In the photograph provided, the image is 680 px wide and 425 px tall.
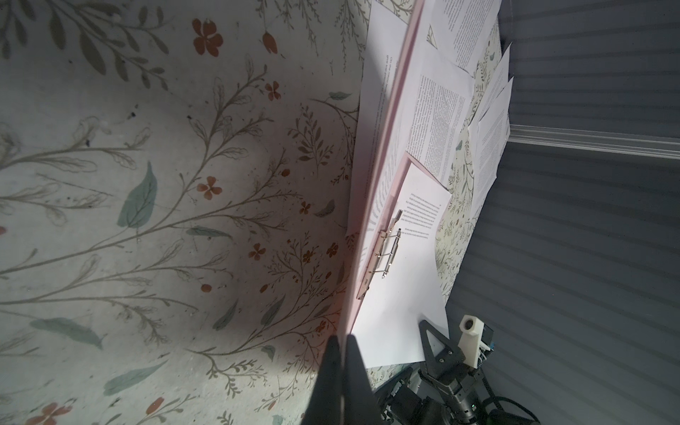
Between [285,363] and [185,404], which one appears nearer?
[185,404]

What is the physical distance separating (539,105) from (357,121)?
69.3 cm

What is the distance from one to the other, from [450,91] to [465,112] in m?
0.089

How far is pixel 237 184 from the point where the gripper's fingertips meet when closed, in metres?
0.124

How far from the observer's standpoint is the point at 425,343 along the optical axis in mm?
418

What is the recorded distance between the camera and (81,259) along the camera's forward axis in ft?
0.396

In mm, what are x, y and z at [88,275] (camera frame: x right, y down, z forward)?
(-131, 31, 124)

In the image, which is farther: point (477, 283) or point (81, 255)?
point (477, 283)

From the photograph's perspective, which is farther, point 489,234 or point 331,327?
point 489,234

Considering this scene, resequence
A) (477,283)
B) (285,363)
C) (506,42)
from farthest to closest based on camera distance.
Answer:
(477,283), (506,42), (285,363)

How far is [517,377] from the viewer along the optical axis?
0.686 m

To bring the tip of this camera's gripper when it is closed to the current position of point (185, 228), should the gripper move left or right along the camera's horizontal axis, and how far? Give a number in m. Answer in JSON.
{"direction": "left", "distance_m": 0.098}

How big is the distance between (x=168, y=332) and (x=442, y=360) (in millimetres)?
411

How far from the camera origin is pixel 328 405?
6.2 cm

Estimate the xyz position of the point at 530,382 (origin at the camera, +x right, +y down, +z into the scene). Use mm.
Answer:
(535, 445, 668)

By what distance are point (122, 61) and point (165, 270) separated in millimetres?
108

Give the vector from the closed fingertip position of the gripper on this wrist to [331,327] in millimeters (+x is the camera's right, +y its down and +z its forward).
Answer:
(-10, 89, 216)

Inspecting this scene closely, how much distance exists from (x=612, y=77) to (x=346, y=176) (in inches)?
25.61

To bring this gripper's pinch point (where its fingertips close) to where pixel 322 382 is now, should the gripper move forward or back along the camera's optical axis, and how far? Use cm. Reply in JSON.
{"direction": "back", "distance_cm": 2.4}

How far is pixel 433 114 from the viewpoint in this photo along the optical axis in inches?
13.51

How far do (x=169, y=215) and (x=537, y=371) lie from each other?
3.058 feet

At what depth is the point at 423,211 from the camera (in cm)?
41.7

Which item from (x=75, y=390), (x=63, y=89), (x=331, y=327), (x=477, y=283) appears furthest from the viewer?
(x=477, y=283)

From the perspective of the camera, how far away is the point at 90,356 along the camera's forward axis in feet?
0.441

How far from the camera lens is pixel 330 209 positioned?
0.246 m

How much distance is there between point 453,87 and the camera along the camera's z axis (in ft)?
1.202

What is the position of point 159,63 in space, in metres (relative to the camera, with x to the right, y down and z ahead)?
(-0.092, -0.071, 0.121)
